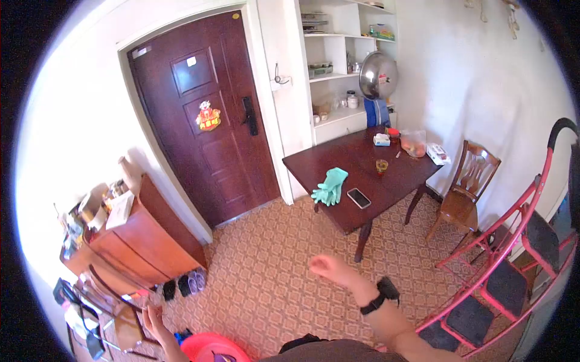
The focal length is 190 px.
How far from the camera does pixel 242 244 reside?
1.85m

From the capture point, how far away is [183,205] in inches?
62.26

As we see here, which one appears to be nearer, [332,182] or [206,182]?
[332,182]

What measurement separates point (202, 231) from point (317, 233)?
128.4 centimetres

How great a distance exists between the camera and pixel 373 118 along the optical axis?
191.8 cm

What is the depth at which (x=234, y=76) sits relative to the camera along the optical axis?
129.3 centimetres

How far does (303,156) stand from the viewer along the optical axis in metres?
1.53

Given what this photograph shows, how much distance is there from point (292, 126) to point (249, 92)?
1.618 ft

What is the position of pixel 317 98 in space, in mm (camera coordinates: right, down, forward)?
(191, -987, 1939)

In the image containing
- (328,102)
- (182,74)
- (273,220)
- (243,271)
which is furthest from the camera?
(273,220)

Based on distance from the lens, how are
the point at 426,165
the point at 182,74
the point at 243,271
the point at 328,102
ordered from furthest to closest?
the point at 328,102 → the point at 243,271 → the point at 426,165 → the point at 182,74

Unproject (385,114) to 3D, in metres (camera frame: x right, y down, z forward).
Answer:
(1.051, -0.876, 2.033)

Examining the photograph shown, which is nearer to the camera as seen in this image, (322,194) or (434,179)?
(322,194)

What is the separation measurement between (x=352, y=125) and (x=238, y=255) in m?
1.80

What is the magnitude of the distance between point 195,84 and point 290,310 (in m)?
2.02

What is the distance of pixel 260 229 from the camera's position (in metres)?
2.01

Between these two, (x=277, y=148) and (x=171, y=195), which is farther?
(x=277, y=148)

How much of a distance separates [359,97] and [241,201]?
187.3 cm

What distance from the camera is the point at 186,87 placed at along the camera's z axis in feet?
3.67

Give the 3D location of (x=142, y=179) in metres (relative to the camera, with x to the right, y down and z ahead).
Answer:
(-1.169, -0.042, 1.015)

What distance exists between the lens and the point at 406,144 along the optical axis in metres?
1.52

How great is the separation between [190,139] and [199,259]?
1221 mm

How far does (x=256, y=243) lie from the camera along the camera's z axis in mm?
1861
